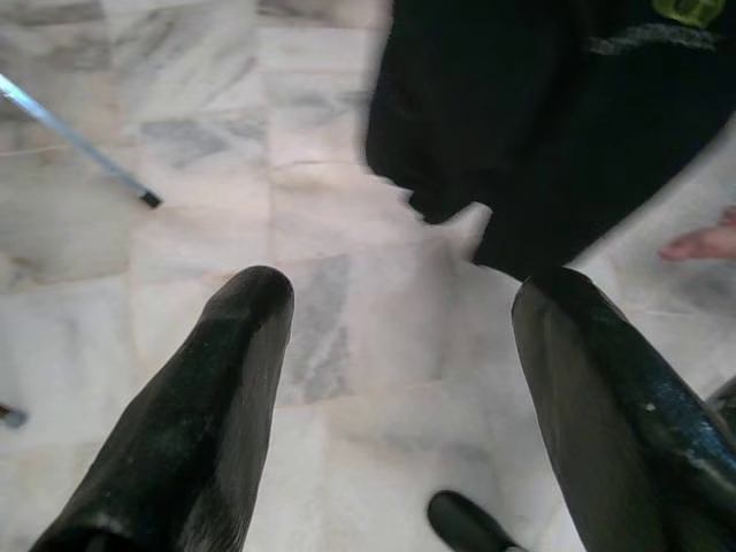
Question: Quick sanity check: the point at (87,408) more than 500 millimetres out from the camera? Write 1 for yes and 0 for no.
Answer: 1

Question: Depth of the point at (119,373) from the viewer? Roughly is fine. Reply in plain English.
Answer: Depth: 778 millimetres.

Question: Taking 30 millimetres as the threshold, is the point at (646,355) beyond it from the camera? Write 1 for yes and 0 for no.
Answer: 1

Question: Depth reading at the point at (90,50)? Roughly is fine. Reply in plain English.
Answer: The camera is 990 millimetres from the point at (90,50).

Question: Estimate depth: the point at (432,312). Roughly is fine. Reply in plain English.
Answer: Depth: 783 millimetres.

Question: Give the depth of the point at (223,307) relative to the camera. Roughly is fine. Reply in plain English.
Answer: That's 79 millimetres.

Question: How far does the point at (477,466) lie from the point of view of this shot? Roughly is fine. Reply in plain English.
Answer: About 692 millimetres.

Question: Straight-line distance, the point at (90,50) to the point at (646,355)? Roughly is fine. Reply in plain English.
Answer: Just about 1233 millimetres.

